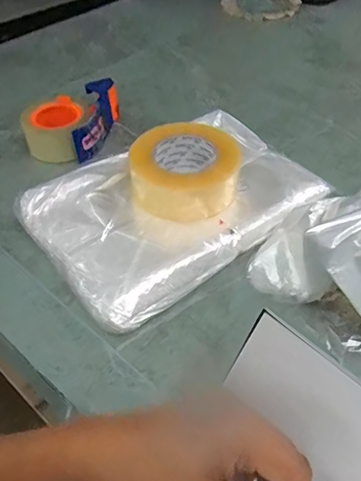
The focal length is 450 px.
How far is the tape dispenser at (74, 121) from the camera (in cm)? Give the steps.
Opposite edges: (28, 147), (119, 107)
Real span ~ 15.0 cm
Span in the image = sqrt((119 - 28)**2 + (147 - 107)**2) = 99 px
Distance from the camera = focal length * real span / span in the image = 450 * 15.0 / 99 = 68.2 cm
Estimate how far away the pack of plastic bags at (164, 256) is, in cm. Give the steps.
Opposite edges: (62, 274), (257, 136)
Real span ~ 30.0 cm
Span in the image = sqrt((257 - 62)**2 + (274 - 136)**2) = 239 px
Distance from the camera = focal length * real span / span in the image = 450 * 30.0 / 239 = 56.5 cm
